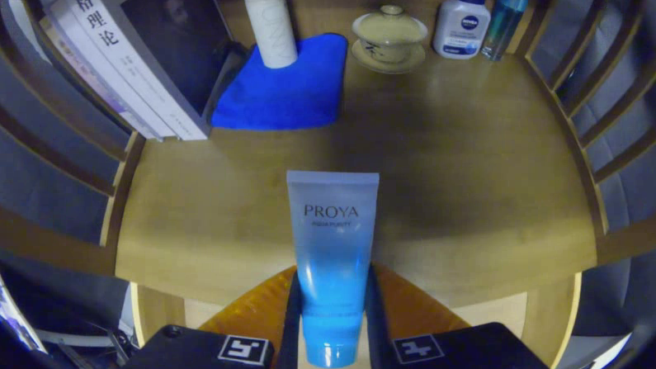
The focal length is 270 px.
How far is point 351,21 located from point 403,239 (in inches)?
11.20

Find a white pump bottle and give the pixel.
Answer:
[268,16]

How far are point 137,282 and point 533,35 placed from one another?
596 millimetres

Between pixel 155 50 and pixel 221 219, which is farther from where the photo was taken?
pixel 221 219

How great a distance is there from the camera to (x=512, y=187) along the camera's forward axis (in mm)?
207

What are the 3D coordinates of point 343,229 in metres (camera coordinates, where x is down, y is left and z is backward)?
(0.023, -0.007, -0.116)

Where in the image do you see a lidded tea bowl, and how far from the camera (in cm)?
[389,38], 22.3 cm

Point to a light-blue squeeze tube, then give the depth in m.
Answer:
[332, 259], 0.120 m

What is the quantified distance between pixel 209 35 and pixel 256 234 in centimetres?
25.2

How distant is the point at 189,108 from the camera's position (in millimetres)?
226

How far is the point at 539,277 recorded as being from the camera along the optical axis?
0.168 meters

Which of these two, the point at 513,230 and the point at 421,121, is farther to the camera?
the point at 421,121

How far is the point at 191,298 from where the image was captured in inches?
7.78

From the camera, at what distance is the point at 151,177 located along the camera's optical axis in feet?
0.827

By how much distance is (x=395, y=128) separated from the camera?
0.247 metres

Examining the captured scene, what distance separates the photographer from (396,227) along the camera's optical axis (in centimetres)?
20.8

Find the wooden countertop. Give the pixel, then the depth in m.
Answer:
[462,177], 0.219 m

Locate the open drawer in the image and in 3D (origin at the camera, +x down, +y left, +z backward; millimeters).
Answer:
(500, 317), at (212, -225, -252)

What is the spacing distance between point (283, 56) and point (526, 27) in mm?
341

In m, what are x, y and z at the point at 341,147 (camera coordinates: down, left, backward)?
(-0.039, -0.012, -0.244)

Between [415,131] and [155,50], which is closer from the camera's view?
[155,50]

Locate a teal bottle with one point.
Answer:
[503,24]

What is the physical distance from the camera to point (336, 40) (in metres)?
0.283
